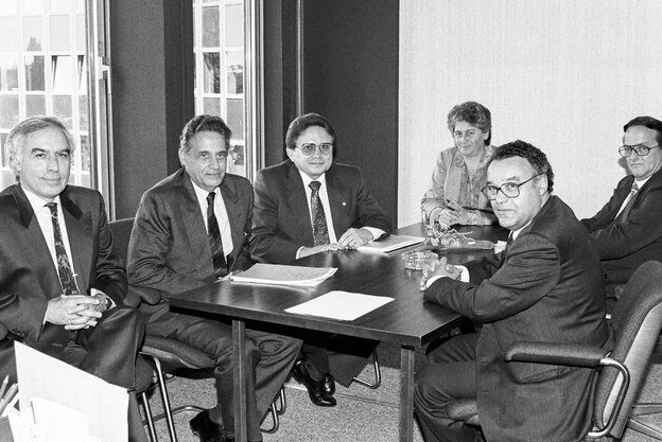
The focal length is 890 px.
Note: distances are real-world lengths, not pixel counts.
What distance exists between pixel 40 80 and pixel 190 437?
209 centimetres

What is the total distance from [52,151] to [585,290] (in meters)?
2.13

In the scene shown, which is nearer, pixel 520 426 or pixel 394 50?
pixel 520 426

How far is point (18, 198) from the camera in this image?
3.53 meters

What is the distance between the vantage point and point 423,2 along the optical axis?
6601 mm

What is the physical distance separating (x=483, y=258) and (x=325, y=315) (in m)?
1.34

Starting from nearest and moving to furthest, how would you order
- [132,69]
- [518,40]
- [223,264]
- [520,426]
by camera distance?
1. [520,426]
2. [223,264]
3. [132,69]
4. [518,40]

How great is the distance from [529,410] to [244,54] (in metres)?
4.00

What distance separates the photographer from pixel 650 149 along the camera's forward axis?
494 centimetres

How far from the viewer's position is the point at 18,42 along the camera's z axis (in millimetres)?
4663

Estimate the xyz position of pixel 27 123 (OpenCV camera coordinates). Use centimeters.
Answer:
(-121, -39, 358)

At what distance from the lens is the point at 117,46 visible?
207 inches

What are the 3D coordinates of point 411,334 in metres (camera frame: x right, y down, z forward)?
(0.27, 0.38, 2.98)

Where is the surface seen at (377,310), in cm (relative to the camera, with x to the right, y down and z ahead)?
(17, 33, 328)

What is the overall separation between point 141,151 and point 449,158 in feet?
6.42

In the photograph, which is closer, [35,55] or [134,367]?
[134,367]

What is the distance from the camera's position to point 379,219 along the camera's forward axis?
5059 millimetres

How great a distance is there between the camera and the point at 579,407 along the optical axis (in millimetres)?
3081

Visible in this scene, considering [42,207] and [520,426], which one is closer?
[520,426]

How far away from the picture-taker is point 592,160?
20.0 ft

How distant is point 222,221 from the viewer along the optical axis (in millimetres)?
4485

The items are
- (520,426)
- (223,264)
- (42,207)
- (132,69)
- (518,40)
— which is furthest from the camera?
(518,40)

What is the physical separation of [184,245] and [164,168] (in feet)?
3.94
